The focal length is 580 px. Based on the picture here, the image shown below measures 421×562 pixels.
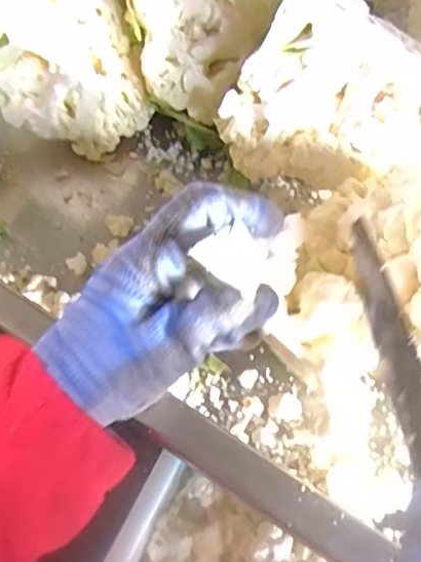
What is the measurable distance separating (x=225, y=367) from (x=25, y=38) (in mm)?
231

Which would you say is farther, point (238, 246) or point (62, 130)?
point (62, 130)

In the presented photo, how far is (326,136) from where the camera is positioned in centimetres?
36.1

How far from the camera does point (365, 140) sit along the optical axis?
1.181ft

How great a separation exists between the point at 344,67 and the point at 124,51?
0.153 m

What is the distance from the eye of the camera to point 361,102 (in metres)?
0.351

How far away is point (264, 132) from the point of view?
0.366 meters

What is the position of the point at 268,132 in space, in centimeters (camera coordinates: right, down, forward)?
(3.7, -9.4, 36.1)

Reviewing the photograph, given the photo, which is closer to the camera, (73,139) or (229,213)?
(229,213)

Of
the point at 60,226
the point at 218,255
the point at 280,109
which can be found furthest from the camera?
the point at 60,226

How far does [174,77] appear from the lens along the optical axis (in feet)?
1.271

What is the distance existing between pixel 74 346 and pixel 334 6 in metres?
0.239

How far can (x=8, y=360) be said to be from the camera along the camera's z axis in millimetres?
234

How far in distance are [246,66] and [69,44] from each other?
0.114m

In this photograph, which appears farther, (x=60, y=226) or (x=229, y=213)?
(x=60, y=226)

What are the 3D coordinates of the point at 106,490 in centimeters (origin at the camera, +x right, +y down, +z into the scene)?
(-4.6, 9.3, 26.2)

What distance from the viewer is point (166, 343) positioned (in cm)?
23.6

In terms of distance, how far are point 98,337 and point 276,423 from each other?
13.9cm

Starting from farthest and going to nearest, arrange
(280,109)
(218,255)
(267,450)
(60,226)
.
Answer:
(60,226)
(280,109)
(267,450)
(218,255)

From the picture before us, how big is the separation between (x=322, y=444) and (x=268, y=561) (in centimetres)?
14.2

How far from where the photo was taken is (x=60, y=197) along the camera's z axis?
404 millimetres

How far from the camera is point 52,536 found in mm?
243

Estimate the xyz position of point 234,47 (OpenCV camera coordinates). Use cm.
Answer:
(1.6, -15.7, 38.7)
